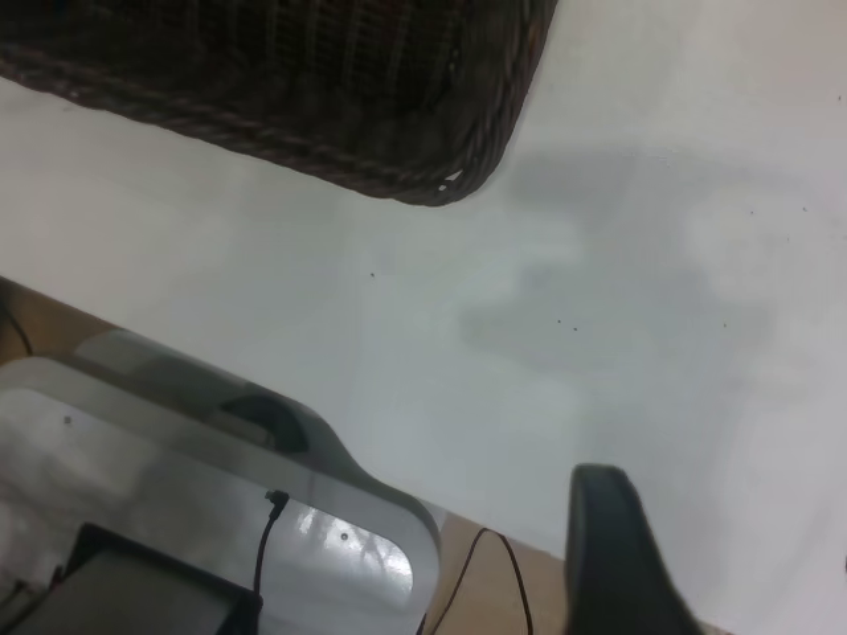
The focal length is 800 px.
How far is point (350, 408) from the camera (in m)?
0.46
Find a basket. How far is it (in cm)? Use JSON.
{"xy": [380, 98], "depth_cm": 42.4}
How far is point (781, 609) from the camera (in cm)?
45.6
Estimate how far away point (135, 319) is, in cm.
47.0
